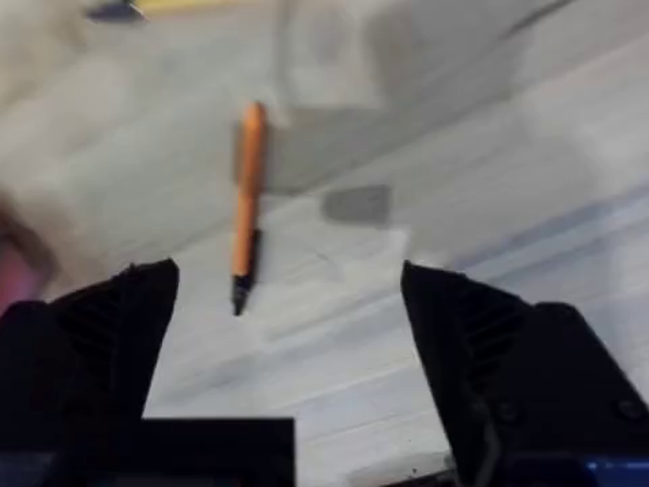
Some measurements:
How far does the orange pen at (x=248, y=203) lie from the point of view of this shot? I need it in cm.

around 30.8 cm

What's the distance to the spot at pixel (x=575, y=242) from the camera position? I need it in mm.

around 304 mm

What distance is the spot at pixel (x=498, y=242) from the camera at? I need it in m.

around 0.309 m

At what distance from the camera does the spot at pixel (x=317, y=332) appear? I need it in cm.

around 34.8 cm

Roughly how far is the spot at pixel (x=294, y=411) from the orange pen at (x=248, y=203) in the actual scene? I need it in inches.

around 6.8 in

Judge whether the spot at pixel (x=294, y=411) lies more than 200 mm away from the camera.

yes

